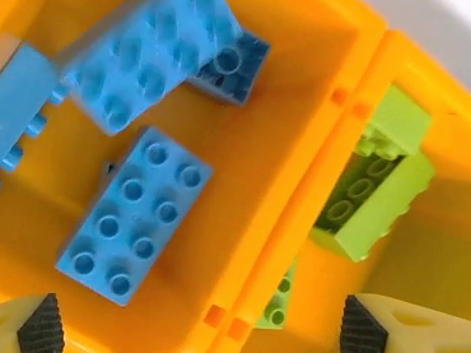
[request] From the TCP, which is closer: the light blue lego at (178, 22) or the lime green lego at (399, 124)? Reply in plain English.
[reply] The light blue lego — that one's closer.
